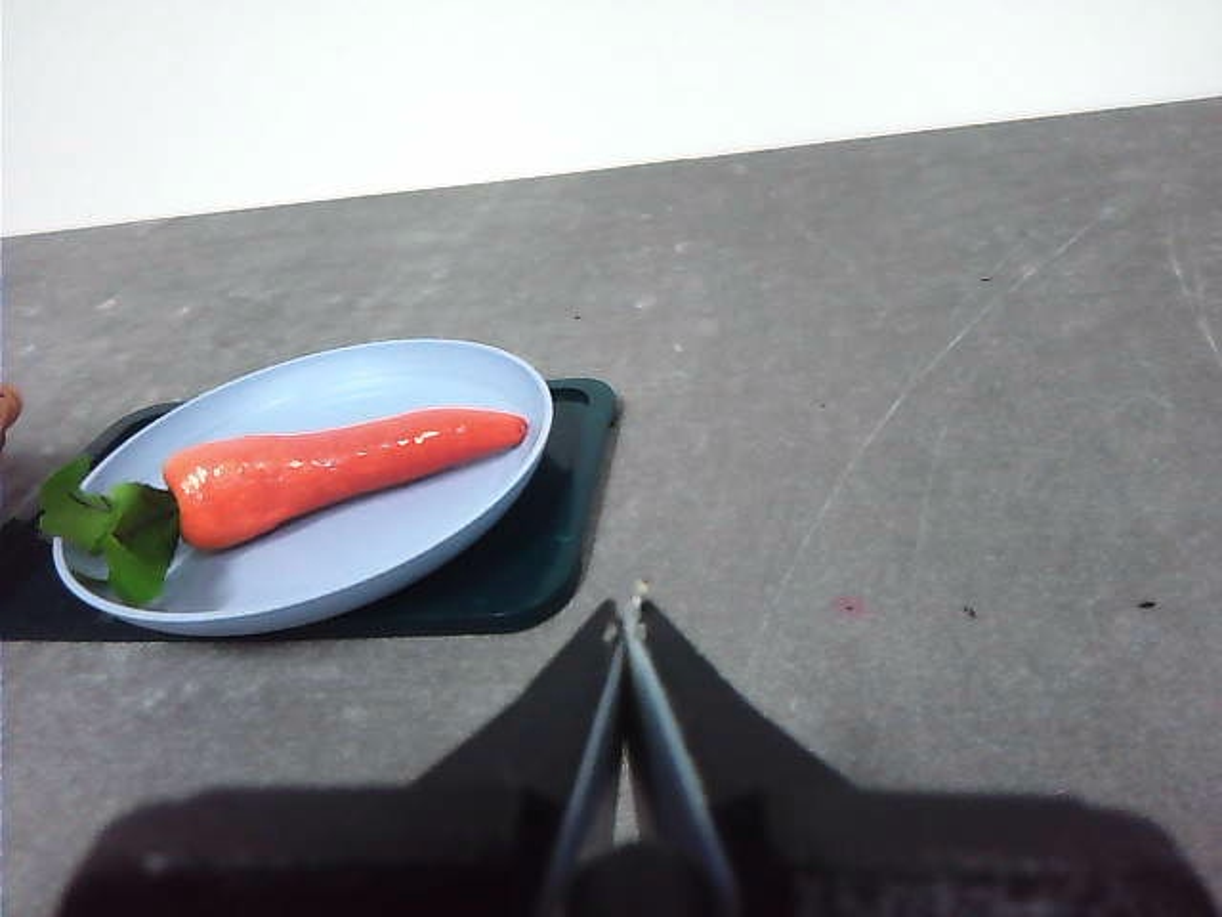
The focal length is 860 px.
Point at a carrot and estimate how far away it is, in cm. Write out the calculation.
Position in the image: (243, 486)
Opposite edges: (179, 506), (485, 410)
Size in pixels = sqrt((485 - 179)^2 + (506 - 410)^2) = 321 px
Physical size ≈ 12.0 cm
Depth = focal length * physical size / size in pixels = 860 * 12.0 / 321 = 32.1 cm
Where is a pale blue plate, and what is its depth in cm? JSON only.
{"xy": [354, 553], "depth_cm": 33.1}
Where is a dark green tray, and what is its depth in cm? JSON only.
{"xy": [516, 577], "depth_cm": 31.1}
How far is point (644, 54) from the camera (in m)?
0.680
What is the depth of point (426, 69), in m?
0.702
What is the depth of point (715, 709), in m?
0.094
